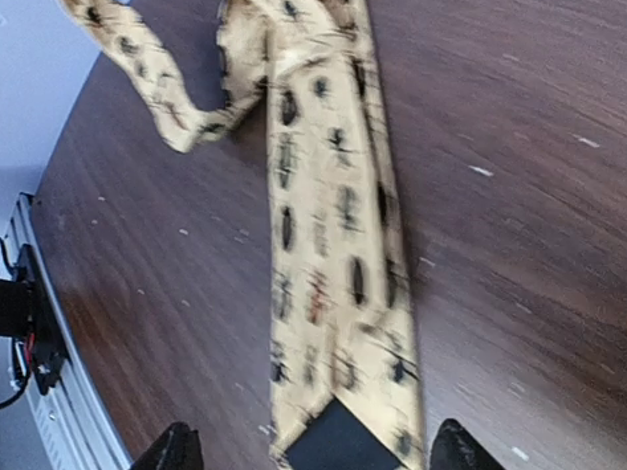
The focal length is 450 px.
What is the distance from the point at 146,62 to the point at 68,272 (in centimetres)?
26.7

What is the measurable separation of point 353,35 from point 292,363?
0.182m

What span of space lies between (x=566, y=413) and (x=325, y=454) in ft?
0.362

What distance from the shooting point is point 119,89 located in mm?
416

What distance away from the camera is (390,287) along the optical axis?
0.191 meters

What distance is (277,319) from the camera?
0.232 meters

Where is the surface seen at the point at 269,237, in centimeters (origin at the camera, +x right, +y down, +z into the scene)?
(-2.4, 0.1, 24.9)

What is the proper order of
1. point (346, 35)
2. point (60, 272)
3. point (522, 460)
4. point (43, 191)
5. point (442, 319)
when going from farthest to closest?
1. point (43, 191)
2. point (60, 272)
3. point (346, 35)
4. point (442, 319)
5. point (522, 460)

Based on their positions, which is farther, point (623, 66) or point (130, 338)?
point (130, 338)

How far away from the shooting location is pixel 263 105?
0.273m

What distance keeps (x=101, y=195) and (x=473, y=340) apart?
35.0 centimetres

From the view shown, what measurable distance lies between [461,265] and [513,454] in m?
0.081

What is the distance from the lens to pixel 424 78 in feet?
0.679

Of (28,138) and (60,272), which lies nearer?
(60,272)

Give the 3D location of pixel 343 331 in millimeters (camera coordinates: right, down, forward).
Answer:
(14, 44, 203)

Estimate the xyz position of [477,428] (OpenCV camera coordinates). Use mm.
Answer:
(66, 78, 162)

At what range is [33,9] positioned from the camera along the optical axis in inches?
16.98

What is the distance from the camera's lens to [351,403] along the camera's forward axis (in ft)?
0.641

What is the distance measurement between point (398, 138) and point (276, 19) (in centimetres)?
11.6

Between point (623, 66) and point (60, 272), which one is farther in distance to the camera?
point (60, 272)

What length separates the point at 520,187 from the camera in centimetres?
17.0

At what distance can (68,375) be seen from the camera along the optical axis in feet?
1.213

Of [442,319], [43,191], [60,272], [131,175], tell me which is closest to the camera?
[442,319]
